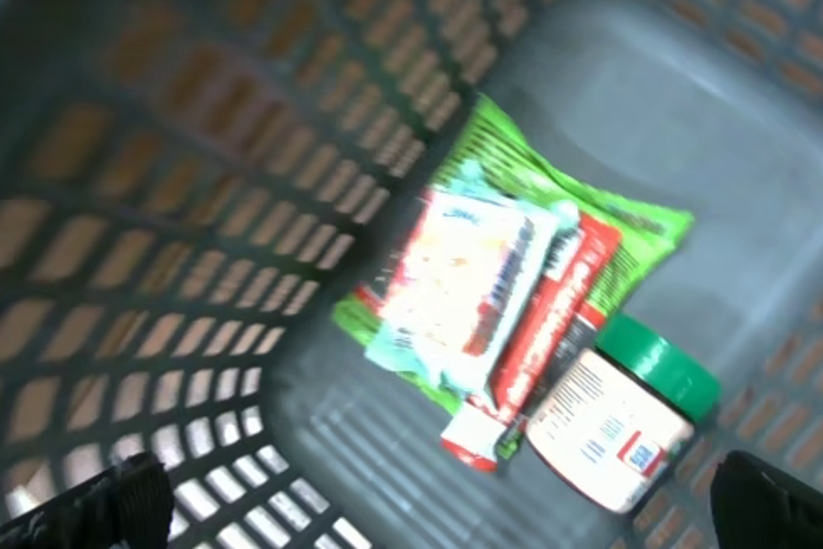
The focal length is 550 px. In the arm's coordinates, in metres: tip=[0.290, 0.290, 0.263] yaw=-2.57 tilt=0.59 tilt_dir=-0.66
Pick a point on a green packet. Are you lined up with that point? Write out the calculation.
Green packet: at (519, 172)
Where the gripper would land: (526, 386)
Error right in the picture ≈ -0.004 m
Error up in the picture ≈ 0.124 m
Picture right, in the arm's axes = (cos(yaw), sin(yaw)) = (cos(-2.57), sin(-2.57)) = (-0.841, -0.541)
Picture up, in the arm's axes = (-sin(yaw), cos(yaw)) = (0.541, -0.841)
Move = error right · picture right + error up · picture up = -0.004 · (-0.841, -0.541) + 0.124 · (0.541, -0.841) = (0.070, -0.102) m
Target = tip + move = (0.290, 0.290) + (0.070, -0.102) = (0.360, 0.188) m
Length of the move = √(0.070² + (-0.102)²) = 0.124 m
Lined up (within 0.02 m)? 0.124 ≥ 0.02, so no
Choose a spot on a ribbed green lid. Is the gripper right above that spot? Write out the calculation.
Ribbed green lid: at (662, 365)
Where the gripper would land: (526, 386)
Error right in the picture ≈ 0.067 m
Error up in the picture ≈ 0.013 m
Picture right, in the arm's axes = (cos(yaw), sin(yaw)) = (cos(-2.57), sin(-2.57)) = (-0.841, -0.541)
Picture up, in the arm's axes = (-sin(yaw), cos(yaw)) = (0.541, -0.841)
Move = error right · picture right + error up · picture up = 0.067 · (-0.841, -0.541) + 0.013 · (0.541, -0.841) = (-0.049, -0.047) m
Target = tip + move = (0.290, 0.290) + (-0.049, -0.047) = (0.241, 0.243) m
Length of the move = √((-0.049)² + (-0.047)²) = 0.068 m
Lined up (within 0.02 m)? 0.068 ≥ 0.02, so no
